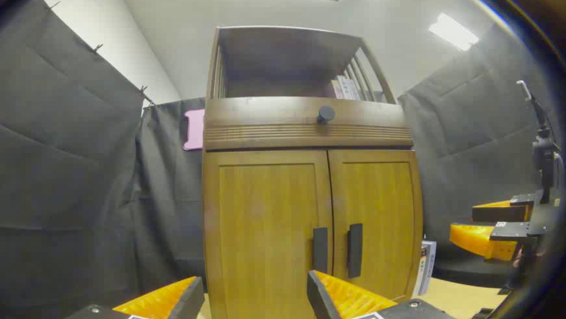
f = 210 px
The spot at pixel 281,205 is at a depth of 41.1 centimetres.
The estimated depth of the shoe cabinet near 310,220 from the camera is 40.9 centimetres.
Along the camera's viewing axis, the spot at pixel 291,273 is 36.8 centimetres out.
Along the camera's viewing axis, the spot at pixel 269,28 is 68.2 centimetres out.
Measured point to point, the spot at pixel 301,204 and the shoe cabinet near 310,220 are 4.2 centimetres apart.
